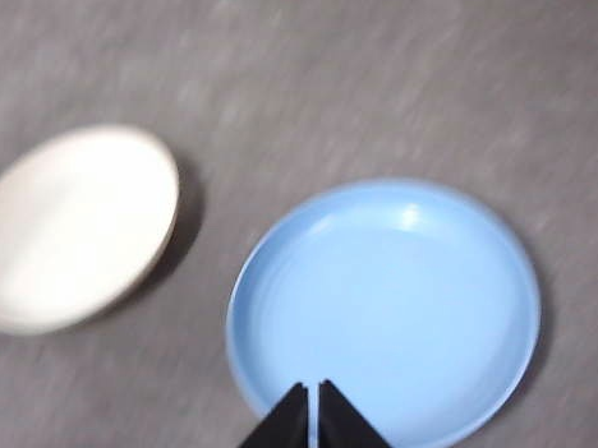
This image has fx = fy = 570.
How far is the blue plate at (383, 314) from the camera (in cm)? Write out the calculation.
Physical size ~ 19.9 cm
Edge pixels: (242, 270), (533, 354)
Apparent size = sqrt((533 - 242)**2 + (354 - 270)**2) = 303 px
Depth = focal length * physical size / apparent size = 570 * 19.9 / 303 = 37.4 cm
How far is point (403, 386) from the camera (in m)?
0.363
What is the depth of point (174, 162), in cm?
52.2
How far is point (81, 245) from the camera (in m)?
0.483
